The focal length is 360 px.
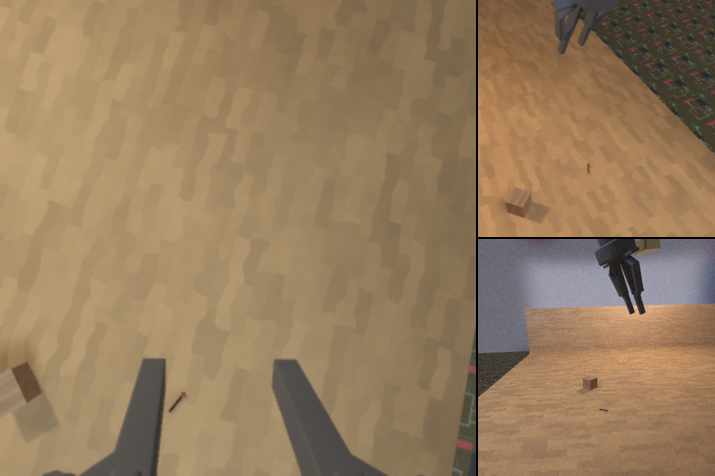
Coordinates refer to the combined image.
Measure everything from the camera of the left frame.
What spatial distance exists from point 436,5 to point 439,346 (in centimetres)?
38.4

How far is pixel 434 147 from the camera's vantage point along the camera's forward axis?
1.393 feet

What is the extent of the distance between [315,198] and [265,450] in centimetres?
25.6

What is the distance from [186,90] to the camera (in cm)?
39.5

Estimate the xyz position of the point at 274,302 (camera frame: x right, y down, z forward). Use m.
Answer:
(0.035, 0.065, 0.374)

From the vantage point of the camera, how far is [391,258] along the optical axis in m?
0.399

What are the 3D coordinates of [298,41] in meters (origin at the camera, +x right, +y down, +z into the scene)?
(0.066, -0.225, 0.423)

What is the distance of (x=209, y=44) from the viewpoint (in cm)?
40.8

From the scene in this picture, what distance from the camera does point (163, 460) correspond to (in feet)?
1.101

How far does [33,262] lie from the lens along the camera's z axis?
1.128 feet

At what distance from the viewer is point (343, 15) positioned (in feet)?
1.429

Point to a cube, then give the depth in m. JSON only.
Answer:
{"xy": [8, 391], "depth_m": 0.293}

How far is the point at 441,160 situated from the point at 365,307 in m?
0.182

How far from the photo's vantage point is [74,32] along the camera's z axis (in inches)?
15.25

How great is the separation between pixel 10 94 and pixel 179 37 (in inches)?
7.91
